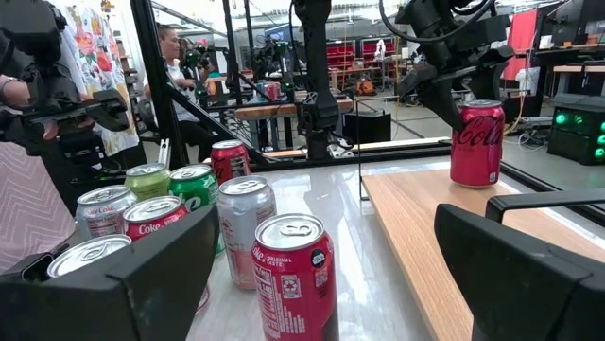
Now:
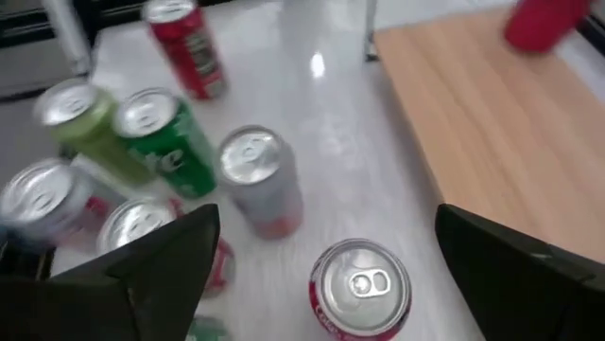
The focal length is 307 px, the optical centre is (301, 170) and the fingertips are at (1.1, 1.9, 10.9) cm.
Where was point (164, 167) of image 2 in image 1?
[186, 208]
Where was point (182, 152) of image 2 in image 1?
[200, 203]
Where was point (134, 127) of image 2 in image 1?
[178, 176]
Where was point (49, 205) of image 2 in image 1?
[107, 198]
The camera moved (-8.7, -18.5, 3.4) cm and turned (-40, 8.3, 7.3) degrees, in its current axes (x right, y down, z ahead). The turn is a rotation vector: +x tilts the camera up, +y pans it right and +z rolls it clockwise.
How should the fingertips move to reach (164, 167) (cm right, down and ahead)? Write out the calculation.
Match in image 1: (186, 208)
Lens distortion: small
With the camera's turn undone = (186, 208) rotated by (40, -8.3, -7.3) degrees = (97, -11)
Shift in y = -11 - 167 = -178 px
Pixels from centre = -11 - 170 = -181 px
Depth = (focal length * move down - pixels from centre * move ahead) / shift = (307 * (-18.5) - (-181) * 3.4) / (-178) = (-5679.5 - (-615.4)) / (-178) = -5064.1 / (-178) = 28.5 cm
Right of the camera = (x - centre x) * depth / focal length = (164 - 301) * 28.5 / 307 = -12.7 cm
Down from the camera = (y - centre y) * depth / focal length = (167 - 170) * 28.5 / 307 = -0.3 cm
From the fingertips = (right, down, depth) - fingertips = (-12.7, -0.3, 28.5) - (1.1, 1.9, 10.9) = (-13.8, -2.2, 17.6) cm
Between the fingers? no
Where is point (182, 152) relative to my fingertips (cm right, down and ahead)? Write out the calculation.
Match in image 1: (200, 203)
Lens distortion: small
With the camera's turn undone = (200, 203) rotated by (40, -8.3, -7.3) degrees = (112, -20)
Shift in y = -20 - 152 = -172 px
Pixels from centre = -20 - 170 = -190 px
Depth = (focal length * move down - pixels from centre * move ahead) / shift = (307 * (-18.5) - (-190) * 3.4) / (-172) = (-5679.5 - (-646)) / (-172) = -5033.5 / (-172) = 29.3 cm
Right of the camera = (x - centre x) * depth / focal length = (182 - 301) * 29.3 / 307 = -11.4 cm
Down from the camera = (y - centre y) * depth / focal length = (152 - 170) * 29.3 / 307 = -1.7 cm
From the fingertips = (right, down, depth) - fingertips = (-11.4, -1.7, 29.3) - (1.1, 1.9, 10.9) = (-12.5, -3.6, 18.4) cm
Between the fingers? no
